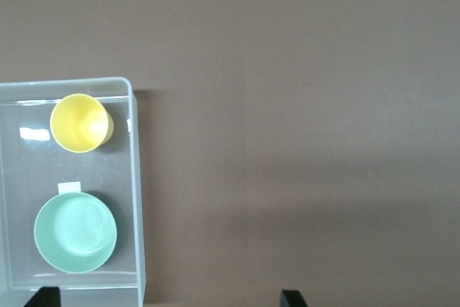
Estimate the mint-green bowl at column 75, row 230's real width, not how big it looks in the image. Use a full sentence.
Edge to edge, the mint-green bowl at column 75, row 230 spans 12.0 cm.
Say the depth of the mint-green bowl at column 75, row 230. Use a full sentence.
Relative to the camera, the mint-green bowl at column 75, row 230 sits at a depth of 58.0 cm.
how far is it the yellow cup at column 80, row 122 to the mint-green bowl at column 75, row 230
Use a full sentence.
The direct distance between the yellow cup at column 80, row 122 and the mint-green bowl at column 75, row 230 works out to 16.7 cm.
